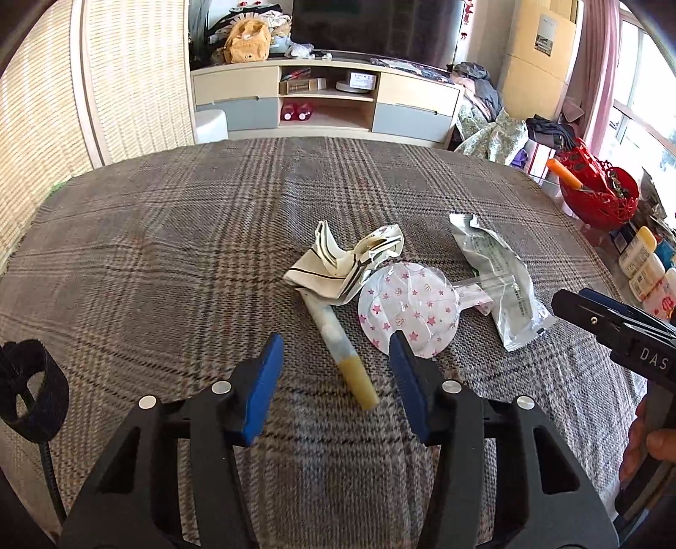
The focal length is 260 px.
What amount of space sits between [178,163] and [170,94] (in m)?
0.612

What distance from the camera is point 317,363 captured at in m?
0.145

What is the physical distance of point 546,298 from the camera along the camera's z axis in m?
0.195

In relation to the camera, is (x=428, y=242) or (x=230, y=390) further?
(x=428, y=242)

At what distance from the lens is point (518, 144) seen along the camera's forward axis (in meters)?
1.068

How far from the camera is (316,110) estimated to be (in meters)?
1.366

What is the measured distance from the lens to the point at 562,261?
23.8 centimetres

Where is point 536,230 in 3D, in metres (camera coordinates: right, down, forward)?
(0.267, -0.056, 0.273)

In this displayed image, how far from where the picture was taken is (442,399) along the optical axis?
0.222 feet

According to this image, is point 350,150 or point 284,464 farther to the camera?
point 350,150

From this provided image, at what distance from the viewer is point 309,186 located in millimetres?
267

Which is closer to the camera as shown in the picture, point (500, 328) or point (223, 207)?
point (500, 328)

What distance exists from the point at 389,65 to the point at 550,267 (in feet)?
4.292

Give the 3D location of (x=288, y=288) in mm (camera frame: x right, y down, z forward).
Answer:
(-34, 11, 178)

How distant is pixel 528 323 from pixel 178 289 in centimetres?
26.9

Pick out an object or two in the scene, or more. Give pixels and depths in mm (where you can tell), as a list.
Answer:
- coarse woven plaid cloth (177, 236): 202 mm
- slim tube (340, 346): 145 mm
- round clear plastic wrapper (407, 308)
- crumpled white paper (342, 263): 149 mm

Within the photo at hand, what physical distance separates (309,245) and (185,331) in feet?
0.377

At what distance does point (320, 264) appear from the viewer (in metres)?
0.159
